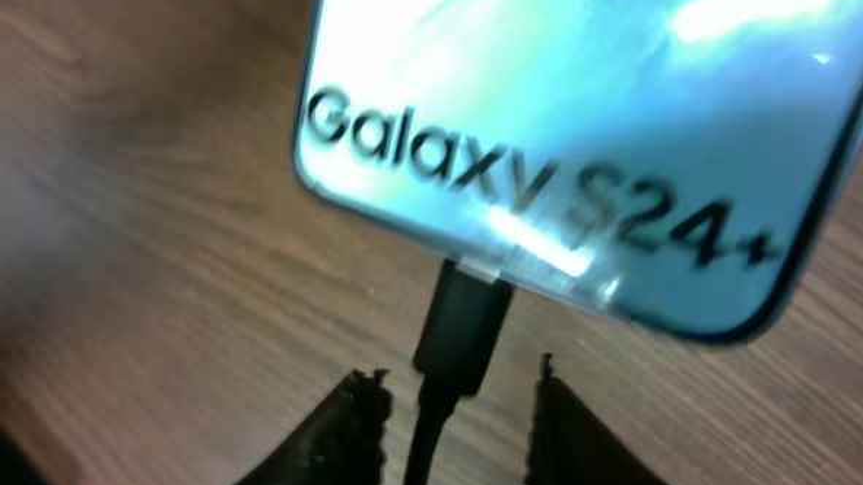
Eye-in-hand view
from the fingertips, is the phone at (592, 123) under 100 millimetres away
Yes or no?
yes

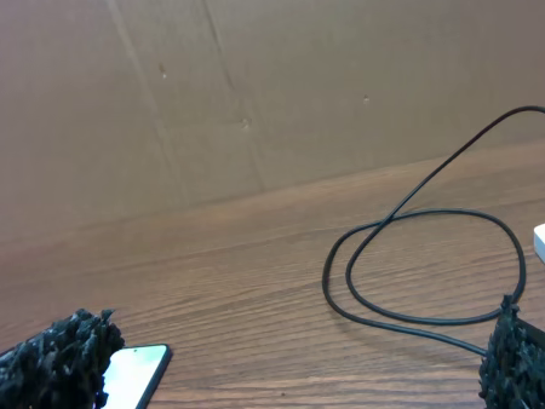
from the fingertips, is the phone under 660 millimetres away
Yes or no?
yes

